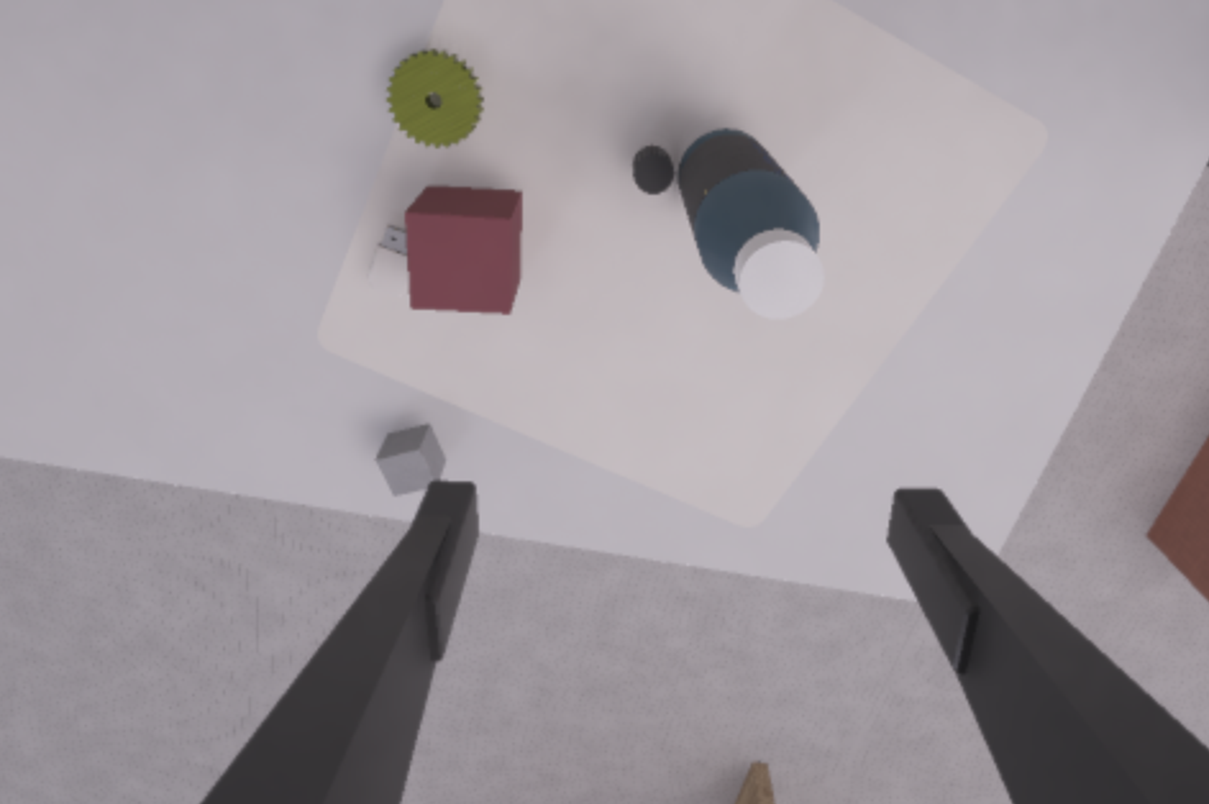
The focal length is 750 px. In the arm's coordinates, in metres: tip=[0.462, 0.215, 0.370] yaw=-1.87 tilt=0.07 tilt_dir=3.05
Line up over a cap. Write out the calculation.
Cap: at (651, 170)
Going straight down, the gripper lands at: (638, 180)
Gap right in the image ≈ 0.006 m
Gap up in the image ≈ 0.011 m
Image right, in the arm's axes = (cos(yaw), sin(yaw)) = (cos(-1.87), sin(-1.87)) = (-0.295, -0.956)
Image up, in the arm's axes = (-sin(yaw), cos(yaw)) = (0.956, -0.295)
Move = gap right × image right + gap up × image up = 0.006 × (-0.295, -0.956) + 0.011 × (0.956, -0.295) = (0.009, -0.009) m
Target = tip + move = (0.462, 0.215) + (0.009, -0.009) = (0.471, 0.206) m
Length of the move = √(0.009² + (-0.009)²) = 0.013 m
Lined up before moving (within 0.02 m)? 0.013 < 0.02, so yes
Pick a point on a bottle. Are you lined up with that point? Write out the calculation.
Bottle: at (751, 224)
Going straight down, the gripper lands at: (638, 180)
Gap right in the image ≈ 0.038 m
Gap up in the image ≈ 0.017 m, after correcting for the viewing angle (in raw pixels, the point is below the landing spot)
Image right, in the arm's axes = (cos(yaw), sin(yaw)) = (cos(-1.87), sin(-1.87)) = (-0.295, -0.956)
Image up, in the arm's axes = (-sin(yaw), cos(yaw)) = (0.956, -0.295)
Move = gap right × image right + gap up × image up = 0.038 × (-0.295, -0.956) + 0.017 × (0.956, -0.295) = (0.005, -0.041) m
Target = tip + move = (0.462, 0.215) + (0.005, -0.041) = (0.467, 0.174) m
Length of the move = √(0.005² + (-0.041)²) = 0.041 m
Lined up (within 0.02 m)? 0.041 ≥ 0.02, so no
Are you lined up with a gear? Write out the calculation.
Gear: at (452, 90)
Going straight down, the gripper lands at: (638, 180)
Gap right in the image ≈ -0.096 m
Gap up in the image ≈ 0.049 m
Image right, in the arm's axes = (cos(yaw), sin(yaw)) = (cos(-1.87), sin(-1.87)) = (-0.295, -0.956)
Image up, in the arm's axes = (-sin(yaw), cos(yaw)) = (0.956, -0.295)
Move = gap right × image right + gap up × image up = -0.096 × (-0.295, -0.956) + 0.049 × (0.956, -0.295) = (0.075, 0.077) m
Target = tip + move = (0.462, 0.215) + (0.075, 0.077) = (0.537, 0.292) m
Length of the move = √(0.075² + 0.077²) = 0.107 m
Lined up (within 0.02 m)? 0.107 ≥ 0.02, so no
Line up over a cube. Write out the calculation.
Cube: at (464, 249)
Going straight down, the gripper lands at: (638, 180)
Gap right in the image ≈ -0.088 m
Gap up in the image ≈ -0.021 m
Image right, in the arm's axes = (cos(yaw), sin(yaw)) = (cos(-1.87), sin(-1.87)) = (-0.295, -0.956)
Image up, in the arm's axes = (-sin(yaw), cos(yaw)) = (0.956, -0.295)
Move = gap right × image right + gap up × image up = -0.088 × (-0.295, -0.956) + (-0.021) × (0.956, -0.295) = (0.006, 0.090) m
Target = tip + move = (0.462, 0.215) + (0.006, 0.090) = (0.468, 0.305) m
Length of the move = √(0.006² + 0.090²) = 0.090 m
Lined up before moving (within 0.02 m)? 0.090 ≥ 0.02, so no
